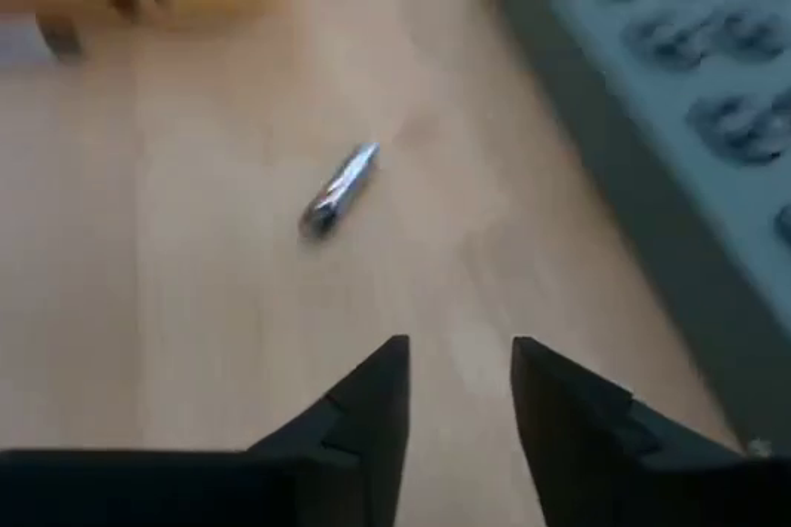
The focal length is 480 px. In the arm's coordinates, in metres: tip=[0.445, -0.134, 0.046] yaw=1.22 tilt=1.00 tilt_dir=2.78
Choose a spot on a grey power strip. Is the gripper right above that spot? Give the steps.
Grey power strip: pixel (717, 95)
Going straight down, the gripper lands at: (448, 423)
Error right in the image ≈ 0.099 m
Error up in the image ≈ 0.108 m
Image right, in the arm's axes = (cos(yaw), sin(yaw)) = (cos(1.22), sin(1.22)) = (0.344, 0.939)
Image up, in the arm's axes = (-sin(yaw), cos(yaw)) = (-0.939, 0.344)
Move = error right × image right + error up × image up = 0.099 × (0.344, 0.939) + 0.108 × (-0.939, 0.344) = (-0.067, 0.130) m
New position = tip + move = (0.445, -0.134) + (-0.067, 0.130) = (0.378, -0.004) m
Distance to move = √((-0.067)² + 0.130²) = 0.146 m
Lined up (within 0.02 m)? 0.146 ≥ 0.02, so no
